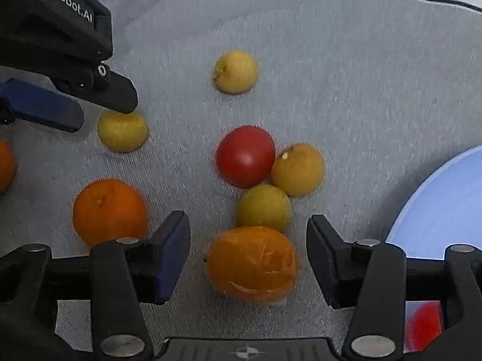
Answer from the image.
**How wide is the red fruit at (244, 156), for grasping purposes?**
About 3.0 centimeters

**If I drew a straight line from the cloth at (393, 84) to the orange at (108, 210), how long would it be?**
About 18.8 centimeters

